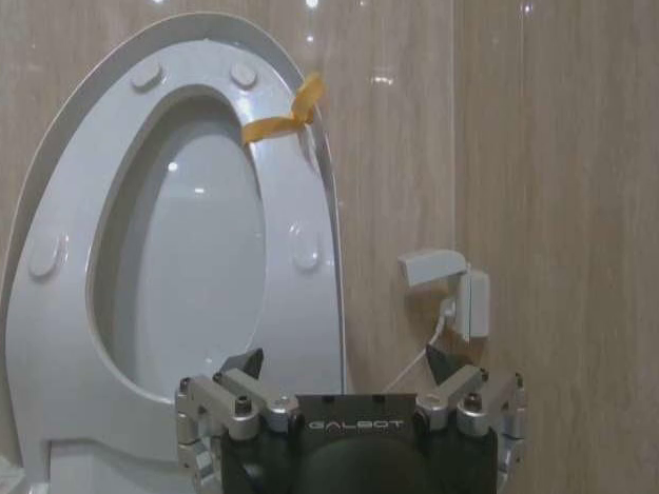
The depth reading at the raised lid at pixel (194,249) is 460 millimetres.
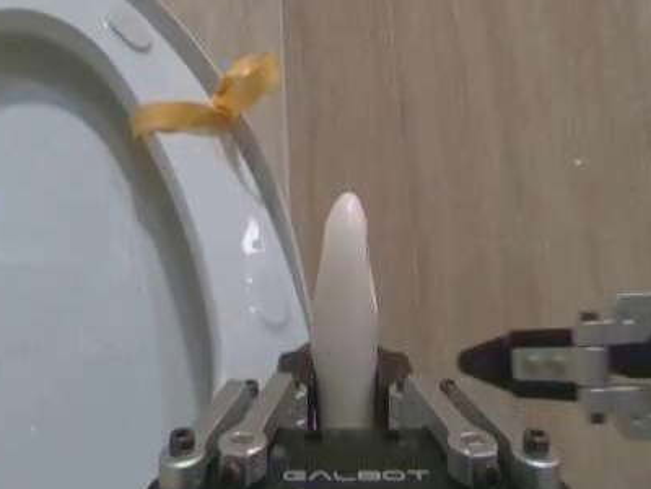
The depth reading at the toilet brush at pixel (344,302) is 177 millimetres.
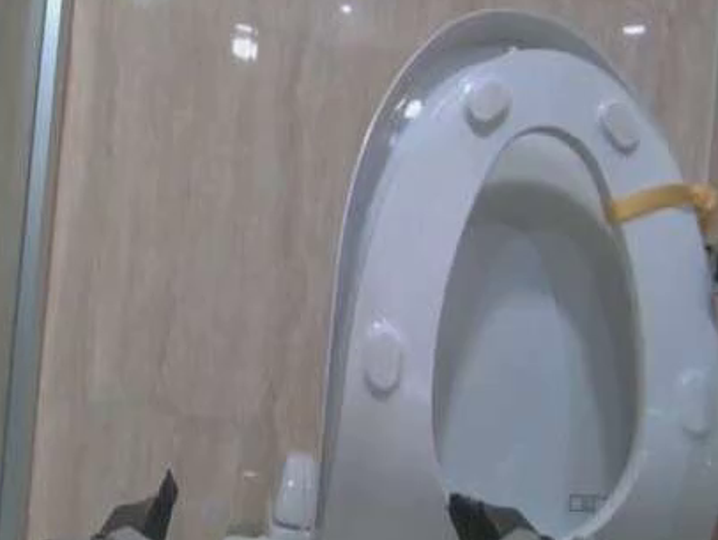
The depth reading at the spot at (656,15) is 1034 millimetres.
